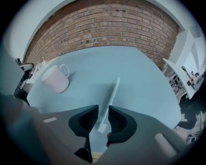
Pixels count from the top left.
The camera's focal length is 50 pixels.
Looking at pixel (x=98, y=57) and pixel (x=115, y=74), the camera sits closer to pixel (x=115, y=74).
Of pixel (x=70, y=80) and the toothbrush at (x=113, y=96), nearest the camera position is the toothbrush at (x=113, y=96).
The camera is separated from pixel (x=135, y=101) by 12.2 cm.
Measured from the camera, pixel (x=106, y=120) is 10.2 cm away.
By my estimate, pixel (x=127, y=104) is 11.9 cm from the camera.
